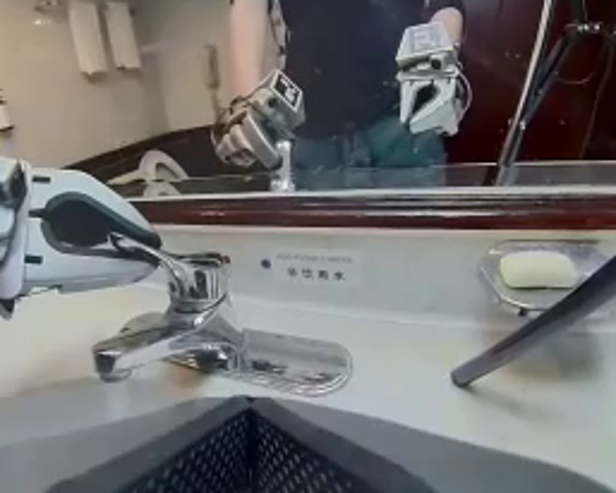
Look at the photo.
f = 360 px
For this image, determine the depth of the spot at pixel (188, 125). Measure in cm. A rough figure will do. Its depth is about 192 centimeters.
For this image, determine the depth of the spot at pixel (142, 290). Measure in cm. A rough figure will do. Its depth is about 49 centimeters.
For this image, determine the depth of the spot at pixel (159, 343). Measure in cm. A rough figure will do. Its depth is about 26 centimeters.
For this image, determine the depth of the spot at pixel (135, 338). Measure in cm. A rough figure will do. Its depth is about 26 centimeters.
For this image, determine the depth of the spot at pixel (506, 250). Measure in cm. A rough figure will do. Its depth is about 29 centimeters.
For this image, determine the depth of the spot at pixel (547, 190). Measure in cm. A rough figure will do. Its depth is about 28 centimeters.
